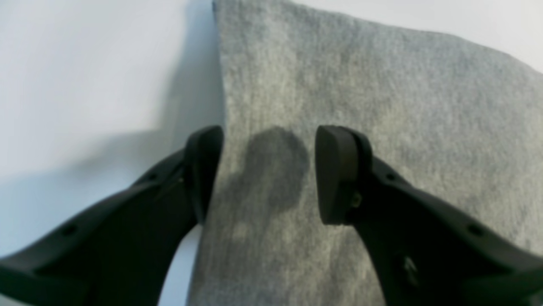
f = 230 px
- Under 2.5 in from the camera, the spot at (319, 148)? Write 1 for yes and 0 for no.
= 0
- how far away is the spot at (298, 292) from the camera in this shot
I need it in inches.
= 4.6
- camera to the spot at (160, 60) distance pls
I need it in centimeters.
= 13.4
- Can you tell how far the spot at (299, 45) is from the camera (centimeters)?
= 14.3
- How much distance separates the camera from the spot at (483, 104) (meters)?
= 0.165
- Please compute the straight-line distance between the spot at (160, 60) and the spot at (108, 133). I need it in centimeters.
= 5.0
